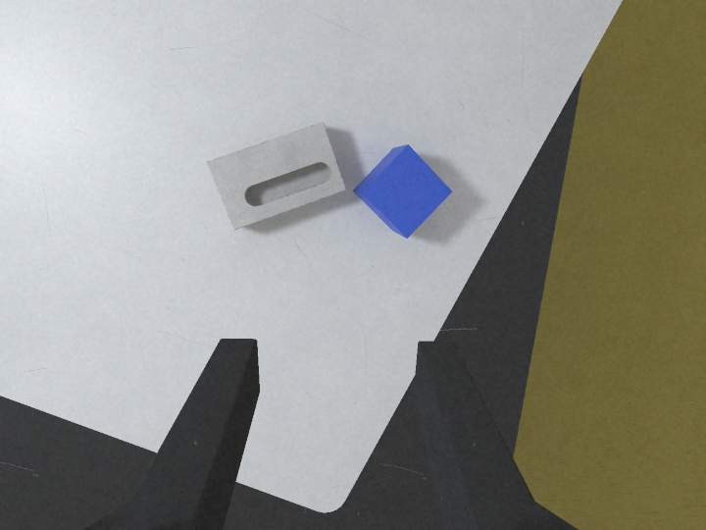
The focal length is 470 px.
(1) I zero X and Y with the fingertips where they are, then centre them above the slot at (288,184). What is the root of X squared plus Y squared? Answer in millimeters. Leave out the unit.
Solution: 44
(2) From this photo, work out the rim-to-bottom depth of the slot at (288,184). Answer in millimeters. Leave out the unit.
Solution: 12
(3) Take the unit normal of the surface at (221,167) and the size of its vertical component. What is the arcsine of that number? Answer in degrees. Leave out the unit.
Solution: 90
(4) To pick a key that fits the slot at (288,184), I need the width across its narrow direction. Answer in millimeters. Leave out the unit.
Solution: 12
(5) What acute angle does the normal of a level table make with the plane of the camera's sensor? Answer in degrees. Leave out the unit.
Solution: 77
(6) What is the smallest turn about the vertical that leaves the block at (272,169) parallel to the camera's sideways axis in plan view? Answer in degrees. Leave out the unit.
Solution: 19
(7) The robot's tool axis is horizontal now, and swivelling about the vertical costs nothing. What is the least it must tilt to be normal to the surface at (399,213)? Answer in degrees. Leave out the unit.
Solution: 90
